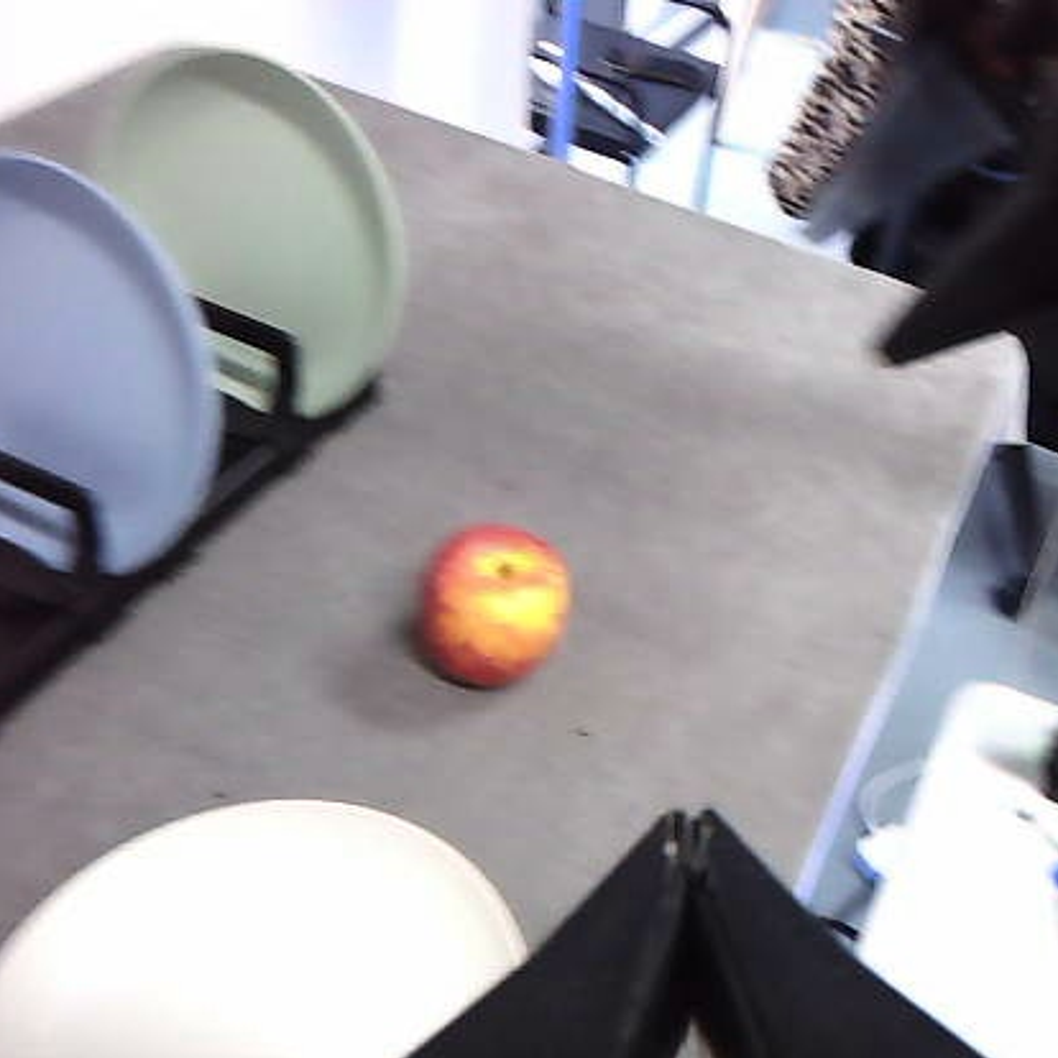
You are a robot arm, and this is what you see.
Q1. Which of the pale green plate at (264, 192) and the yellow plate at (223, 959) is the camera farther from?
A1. the pale green plate

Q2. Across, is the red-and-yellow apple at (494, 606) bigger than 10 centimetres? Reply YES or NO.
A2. NO

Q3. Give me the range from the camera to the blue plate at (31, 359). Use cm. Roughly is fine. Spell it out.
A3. fifty-seven centimetres

